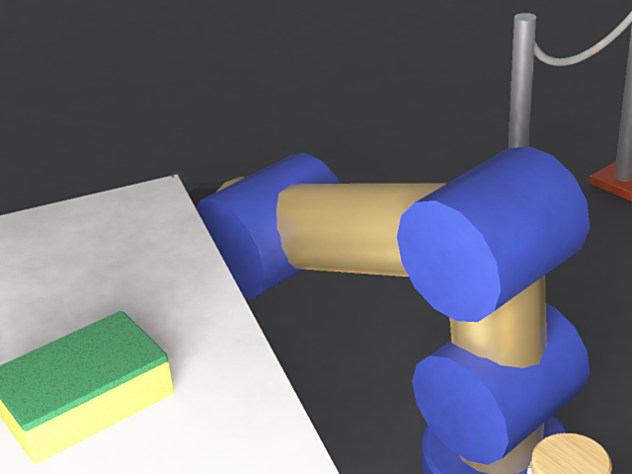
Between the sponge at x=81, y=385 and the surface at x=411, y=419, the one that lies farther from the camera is the surface at x=411, y=419.
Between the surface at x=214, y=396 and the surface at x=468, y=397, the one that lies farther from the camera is the surface at x=468, y=397.
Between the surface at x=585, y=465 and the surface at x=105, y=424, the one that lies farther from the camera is the surface at x=585, y=465.
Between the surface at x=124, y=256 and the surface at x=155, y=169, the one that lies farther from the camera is the surface at x=155, y=169.
